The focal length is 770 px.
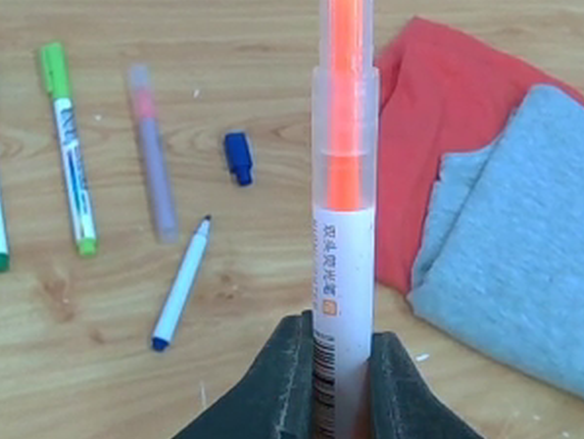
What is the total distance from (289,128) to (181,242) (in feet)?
0.361

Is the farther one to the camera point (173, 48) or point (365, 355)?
point (173, 48)

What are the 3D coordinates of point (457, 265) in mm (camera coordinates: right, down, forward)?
(97, 27, 444)

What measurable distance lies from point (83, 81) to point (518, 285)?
0.292 metres

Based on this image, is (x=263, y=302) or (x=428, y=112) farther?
(x=428, y=112)

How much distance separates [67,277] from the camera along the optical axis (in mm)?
423

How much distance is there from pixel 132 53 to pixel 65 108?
0.065 m

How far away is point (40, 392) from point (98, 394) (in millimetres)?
29

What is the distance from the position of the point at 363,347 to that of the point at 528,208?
0.376m

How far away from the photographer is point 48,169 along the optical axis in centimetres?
45.0

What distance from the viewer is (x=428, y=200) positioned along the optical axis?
1.549ft

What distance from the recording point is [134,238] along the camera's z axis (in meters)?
0.443

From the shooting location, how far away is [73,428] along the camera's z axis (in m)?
0.388

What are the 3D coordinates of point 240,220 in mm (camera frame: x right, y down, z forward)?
(-31, 1, 464)

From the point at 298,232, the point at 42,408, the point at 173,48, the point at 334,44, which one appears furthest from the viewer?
the point at 173,48

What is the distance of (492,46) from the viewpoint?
1.922ft

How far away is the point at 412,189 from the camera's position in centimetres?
46.9

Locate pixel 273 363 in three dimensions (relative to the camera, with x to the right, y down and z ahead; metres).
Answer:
(-0.003, 0.023, 0.121)

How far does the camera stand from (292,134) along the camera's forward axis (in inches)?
19.78

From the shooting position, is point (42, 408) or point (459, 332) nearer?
point (42, 408)

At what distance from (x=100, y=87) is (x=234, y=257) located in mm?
137

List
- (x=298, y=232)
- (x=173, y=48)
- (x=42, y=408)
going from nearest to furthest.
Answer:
(x=42, y=408)
(x=298, y=232)
(x=173, y=48)

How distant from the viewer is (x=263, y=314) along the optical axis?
440mm
